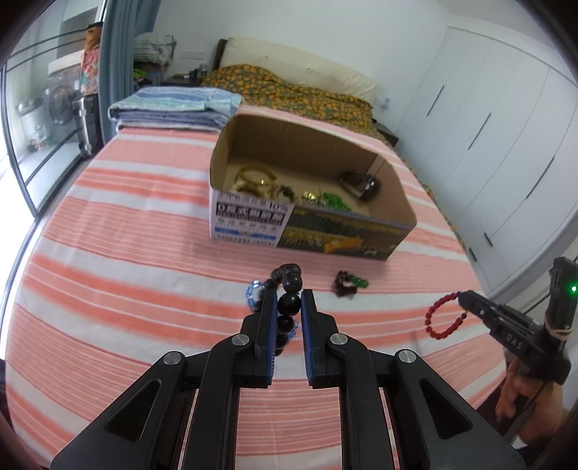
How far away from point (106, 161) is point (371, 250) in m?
0.493

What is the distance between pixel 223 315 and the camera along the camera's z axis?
21.6 cm

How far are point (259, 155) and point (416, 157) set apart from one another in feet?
8.366

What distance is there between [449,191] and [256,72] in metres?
2.176

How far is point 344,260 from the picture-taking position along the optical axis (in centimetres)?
31.7

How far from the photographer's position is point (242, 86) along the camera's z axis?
5.189ft

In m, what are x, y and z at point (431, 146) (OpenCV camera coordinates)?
(1.630, -1.049, 1.981)

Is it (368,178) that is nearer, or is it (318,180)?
(368,178)

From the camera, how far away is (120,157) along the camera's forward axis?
0.313 metres

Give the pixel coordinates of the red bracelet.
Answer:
(443, 318)

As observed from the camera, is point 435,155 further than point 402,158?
No

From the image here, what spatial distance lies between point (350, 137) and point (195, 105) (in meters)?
0.510

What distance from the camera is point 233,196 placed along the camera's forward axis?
22.1 cm

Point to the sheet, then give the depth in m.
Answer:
(126, 289), 0.193 m

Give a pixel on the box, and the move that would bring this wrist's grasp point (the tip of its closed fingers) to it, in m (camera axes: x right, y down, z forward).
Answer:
(253, 226), offset (-0.039, -0.051, 0.128)

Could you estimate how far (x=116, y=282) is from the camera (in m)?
0.193

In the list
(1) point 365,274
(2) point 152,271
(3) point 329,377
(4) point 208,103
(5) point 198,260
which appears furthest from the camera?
(4) point 208,103

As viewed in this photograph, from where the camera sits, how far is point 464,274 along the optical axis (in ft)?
1.322

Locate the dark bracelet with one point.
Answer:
(289,285)

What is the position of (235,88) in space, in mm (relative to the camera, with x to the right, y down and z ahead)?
(-443, -1310, 1570)

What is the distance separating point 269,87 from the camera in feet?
5.446
